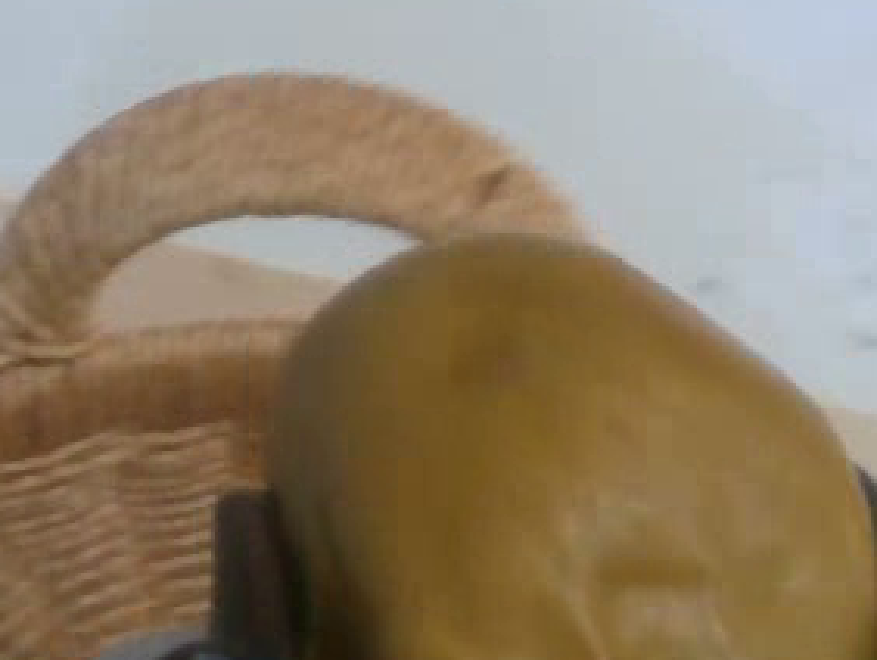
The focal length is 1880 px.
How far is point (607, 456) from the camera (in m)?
0.153
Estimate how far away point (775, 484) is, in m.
0.156
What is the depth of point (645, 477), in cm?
15.2
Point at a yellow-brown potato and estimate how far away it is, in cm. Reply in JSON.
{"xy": [583, 530], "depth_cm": 14.9}
